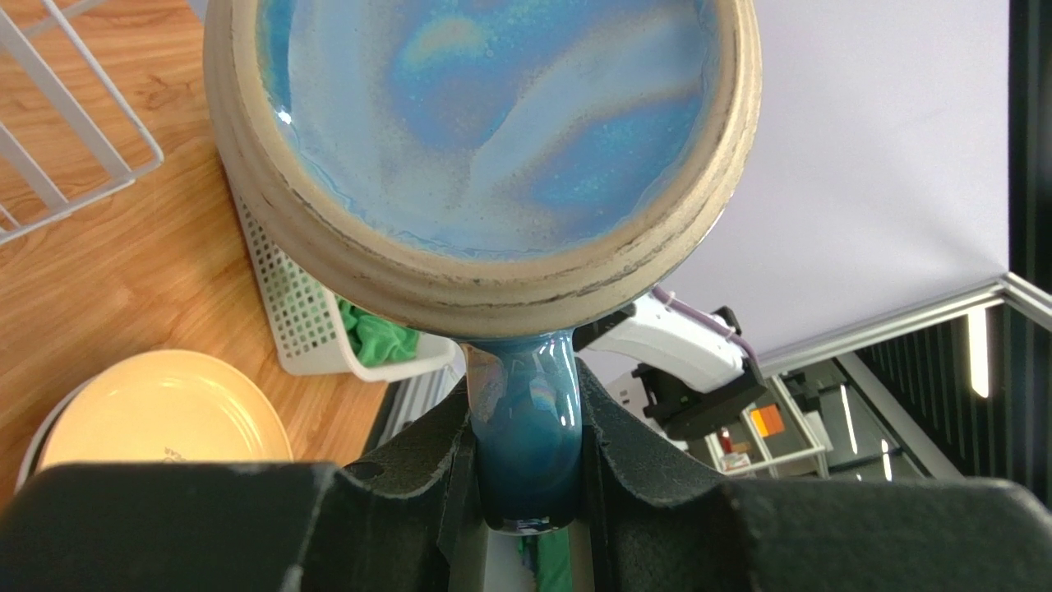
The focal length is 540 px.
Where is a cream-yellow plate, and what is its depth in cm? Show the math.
Pixel: (169, 409)
Edge pixels: (63, 411), (270, 404)
Size in the image = √((270 - 63)² + (411 - 404)²) = 207 px
True size ≈ 15.9 cm
Depth = focal length · true size / size in the image = 540 · 15.9 / 207 = 41.5 cm
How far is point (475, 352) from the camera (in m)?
0.09
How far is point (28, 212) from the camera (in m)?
0.38
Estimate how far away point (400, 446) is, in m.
0.08
